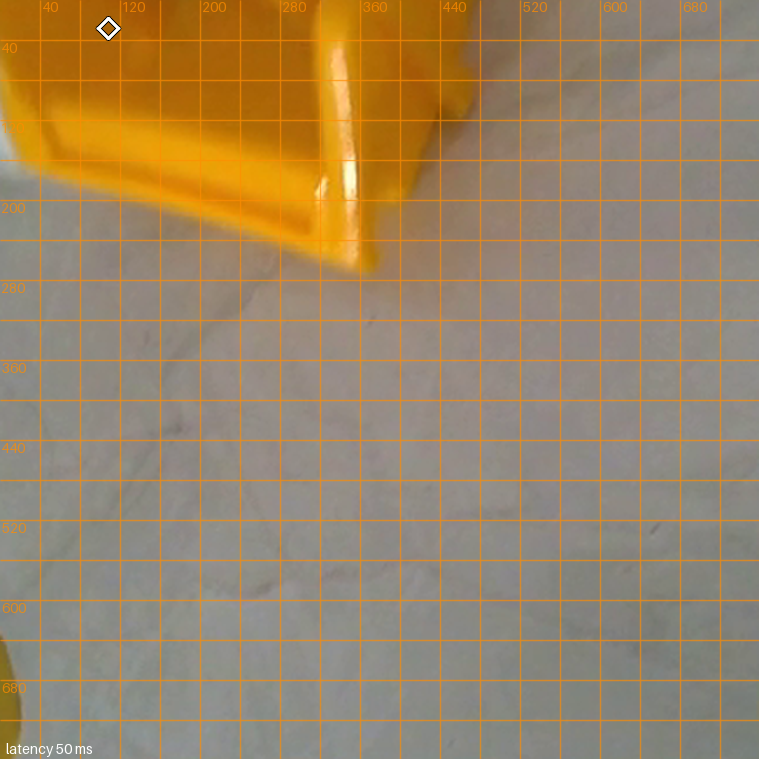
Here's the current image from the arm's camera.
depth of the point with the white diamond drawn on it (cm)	27.7
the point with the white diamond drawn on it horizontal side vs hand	left
